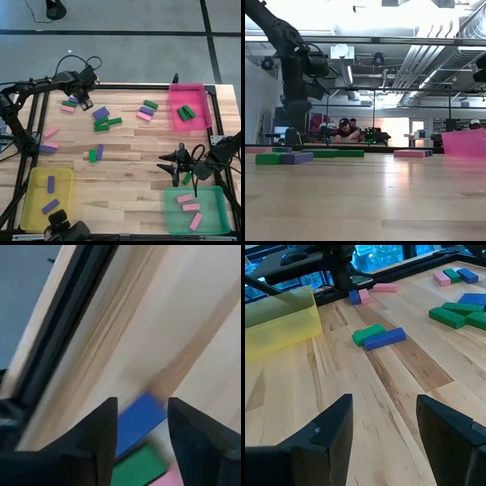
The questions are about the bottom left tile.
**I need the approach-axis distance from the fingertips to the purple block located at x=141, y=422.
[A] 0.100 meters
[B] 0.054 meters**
B

